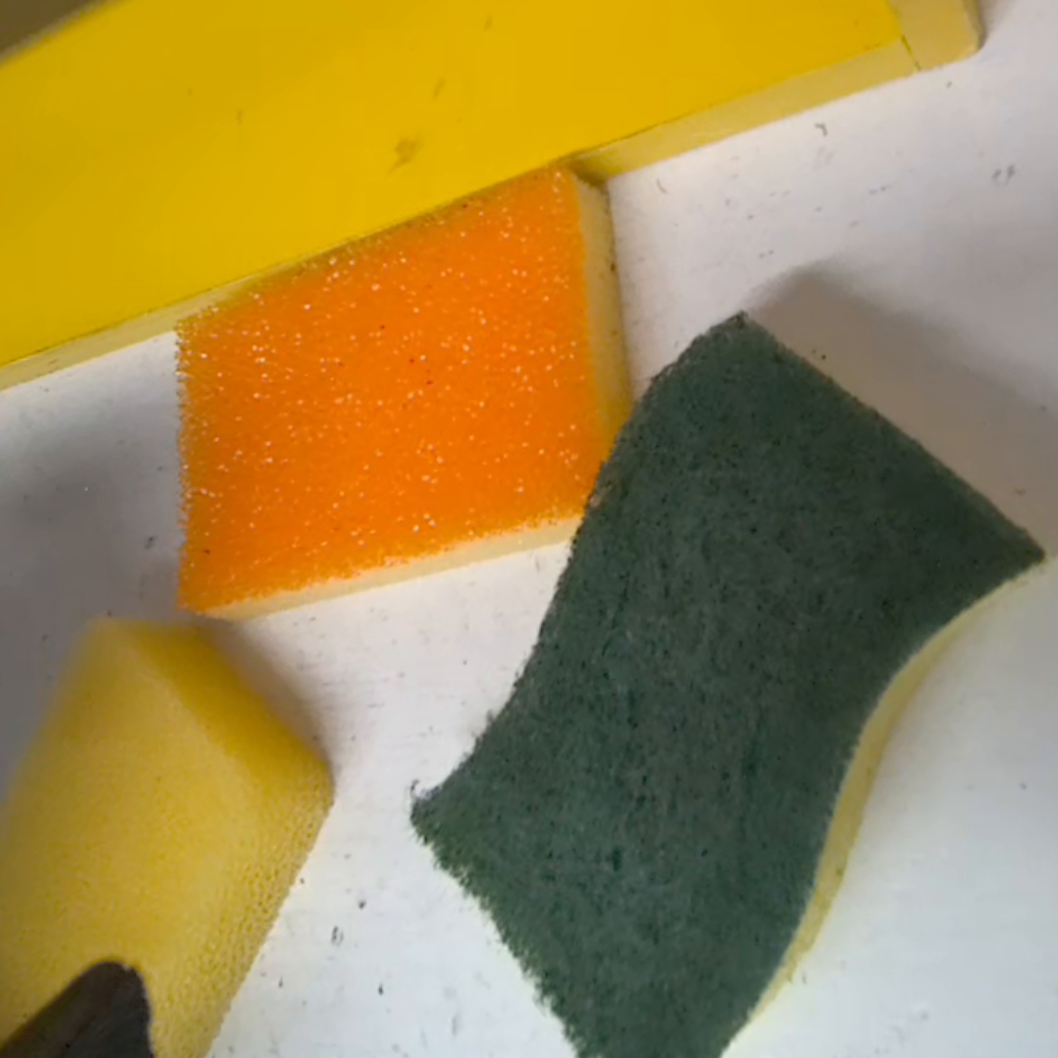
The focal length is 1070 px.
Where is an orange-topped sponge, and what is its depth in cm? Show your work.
Location: (384, 389)
Opposite edges: (357, 242), (435, 568)
Apparent size = sqrt((435 - 357)^2 + (568 - 242)^2) = 335 px
Real size ≈ 7.3 cm
Depth = focal length * real size / apparent size = 1070 * 7.3 / 335 = 23.3 cm
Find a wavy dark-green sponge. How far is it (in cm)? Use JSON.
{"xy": [714, 701], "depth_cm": 17.8}
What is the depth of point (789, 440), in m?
0.18
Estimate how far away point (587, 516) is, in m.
0.20
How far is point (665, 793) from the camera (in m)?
0.18
